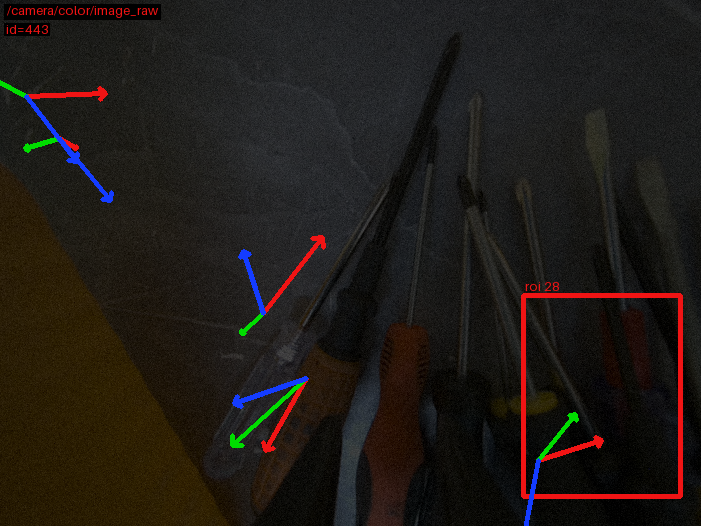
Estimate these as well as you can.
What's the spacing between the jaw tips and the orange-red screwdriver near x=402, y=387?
0.6 inches.
